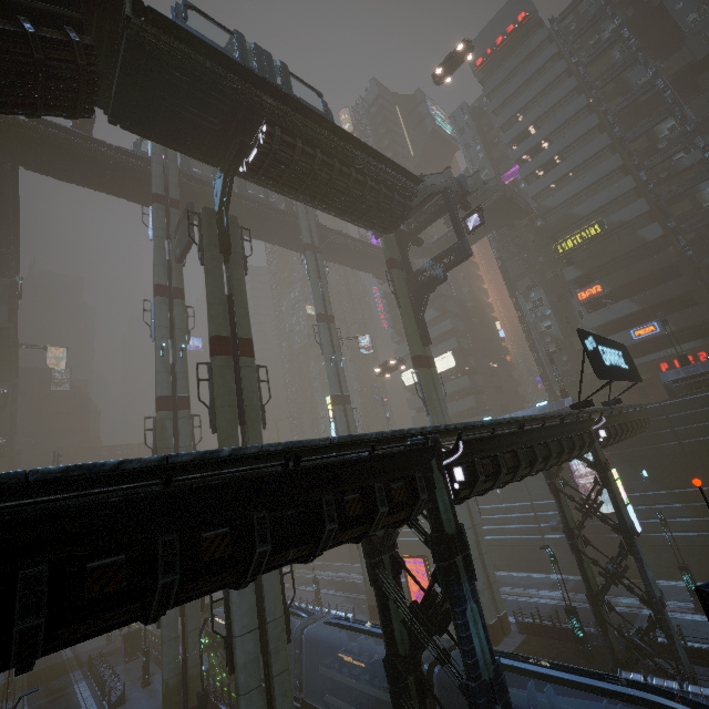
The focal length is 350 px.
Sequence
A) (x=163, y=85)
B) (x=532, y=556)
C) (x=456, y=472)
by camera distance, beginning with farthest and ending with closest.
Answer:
(x=532, y=556) > (x=163, y=85) > (x=456, y=472)

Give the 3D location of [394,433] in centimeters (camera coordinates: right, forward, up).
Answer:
(80, 699, -156)

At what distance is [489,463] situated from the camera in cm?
1054

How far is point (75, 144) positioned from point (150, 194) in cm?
658

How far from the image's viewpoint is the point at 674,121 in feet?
120

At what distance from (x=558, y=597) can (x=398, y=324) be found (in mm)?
43787

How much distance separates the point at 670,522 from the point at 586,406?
20.2 metres

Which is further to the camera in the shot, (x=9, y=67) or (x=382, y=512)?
(x=9, y=67)

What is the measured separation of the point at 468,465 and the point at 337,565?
161 ft

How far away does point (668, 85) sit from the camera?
3544 centimetres

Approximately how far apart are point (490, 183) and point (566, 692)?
140 feet

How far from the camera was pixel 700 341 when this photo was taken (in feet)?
104

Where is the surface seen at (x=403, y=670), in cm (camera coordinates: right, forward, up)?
(129, 925, -825)

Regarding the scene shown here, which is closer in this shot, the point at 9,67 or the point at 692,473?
the point at 9,67

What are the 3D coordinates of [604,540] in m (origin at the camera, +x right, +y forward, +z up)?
(19.92, 28.27, -14.80)

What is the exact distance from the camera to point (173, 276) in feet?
93.8

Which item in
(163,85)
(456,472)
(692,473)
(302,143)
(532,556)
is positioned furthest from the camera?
(532,556)

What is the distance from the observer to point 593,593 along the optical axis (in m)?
17.5

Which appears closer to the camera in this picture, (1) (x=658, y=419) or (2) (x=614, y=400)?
(2) (x=614, y=400)

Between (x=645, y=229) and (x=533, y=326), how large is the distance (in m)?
14.1

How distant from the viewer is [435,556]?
8.58m

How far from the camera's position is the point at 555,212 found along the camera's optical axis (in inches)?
1654

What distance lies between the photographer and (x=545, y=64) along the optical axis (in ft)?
144
